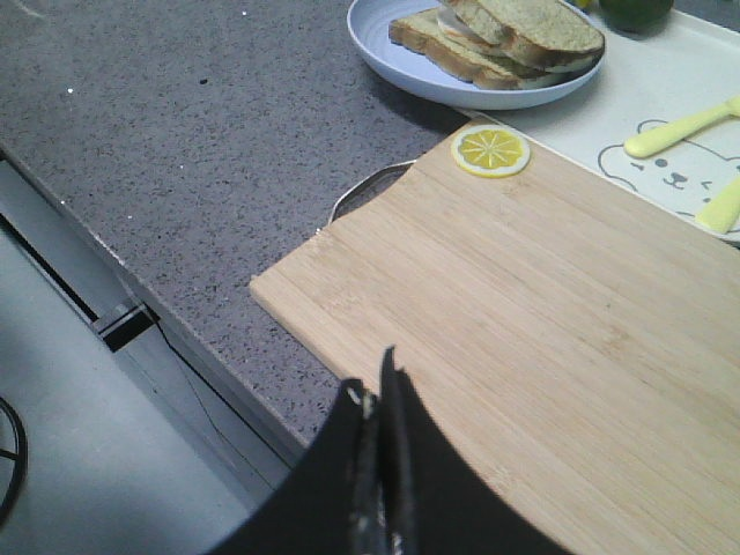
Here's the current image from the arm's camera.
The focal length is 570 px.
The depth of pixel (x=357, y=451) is 84 millimeters.
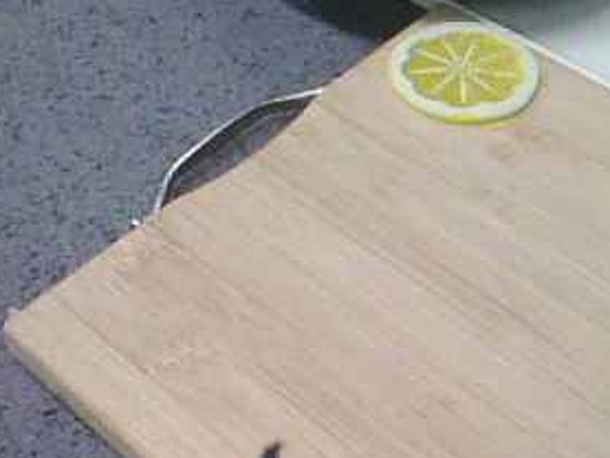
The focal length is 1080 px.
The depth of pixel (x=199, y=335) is 350 millimeters.
